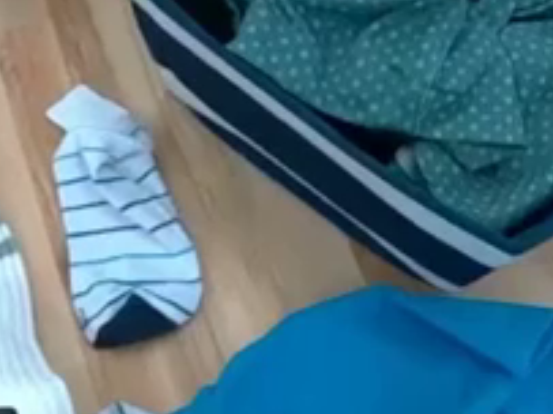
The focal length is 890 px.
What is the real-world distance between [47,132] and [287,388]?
0.764 ft

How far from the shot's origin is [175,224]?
0.544 meters

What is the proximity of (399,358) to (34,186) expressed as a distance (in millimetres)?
251

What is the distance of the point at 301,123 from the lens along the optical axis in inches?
17.49

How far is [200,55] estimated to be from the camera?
0.465m

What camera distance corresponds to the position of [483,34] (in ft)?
1.601

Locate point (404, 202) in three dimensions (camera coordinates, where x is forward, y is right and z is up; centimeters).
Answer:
(43.6, 6.1, 0.1)

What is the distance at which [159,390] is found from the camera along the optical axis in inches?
19.74

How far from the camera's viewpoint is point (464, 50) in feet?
1.583

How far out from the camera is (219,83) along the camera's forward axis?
0.479 meters

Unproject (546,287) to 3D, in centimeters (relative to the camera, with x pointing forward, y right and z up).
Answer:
(55.4, 16.3, -5.0)

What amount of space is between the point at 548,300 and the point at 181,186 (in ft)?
0.778

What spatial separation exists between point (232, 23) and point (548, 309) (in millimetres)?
251

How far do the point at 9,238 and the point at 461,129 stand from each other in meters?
0.272

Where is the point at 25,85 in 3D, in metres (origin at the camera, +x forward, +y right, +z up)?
(0.594, -0.169, 0.081)

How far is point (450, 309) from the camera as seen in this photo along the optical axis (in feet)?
1.718

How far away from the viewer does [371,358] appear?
0.512 m

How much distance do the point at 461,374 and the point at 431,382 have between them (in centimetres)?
1.8
